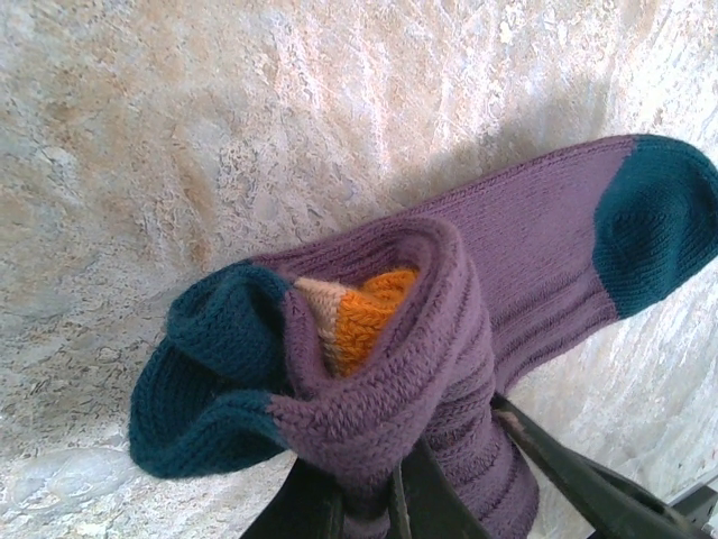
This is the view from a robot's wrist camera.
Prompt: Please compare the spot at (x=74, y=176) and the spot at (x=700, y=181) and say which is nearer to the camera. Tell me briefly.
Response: The spot at (x=74, y=176) is closer to the camera.

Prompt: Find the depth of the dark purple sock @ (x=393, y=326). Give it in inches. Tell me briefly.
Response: Its depth is about 3.3 in.

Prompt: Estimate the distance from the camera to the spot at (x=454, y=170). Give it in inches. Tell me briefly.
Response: Looks like 4.9 in.

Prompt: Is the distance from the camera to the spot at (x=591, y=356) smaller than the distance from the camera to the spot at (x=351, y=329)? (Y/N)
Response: N.

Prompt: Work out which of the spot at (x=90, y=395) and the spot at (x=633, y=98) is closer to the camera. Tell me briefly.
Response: The spot at (x=90, y=395) is closer.

